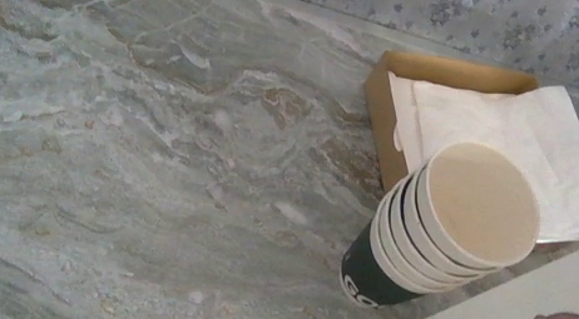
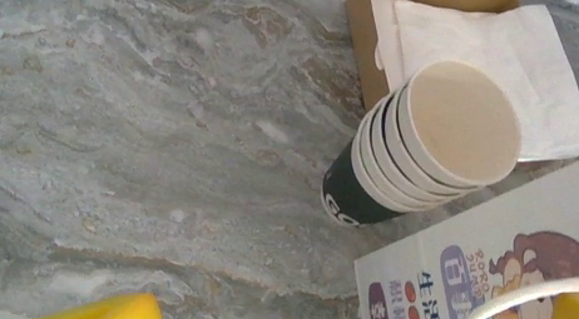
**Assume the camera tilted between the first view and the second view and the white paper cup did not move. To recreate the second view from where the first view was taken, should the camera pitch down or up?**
down

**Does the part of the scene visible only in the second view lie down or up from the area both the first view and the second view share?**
down

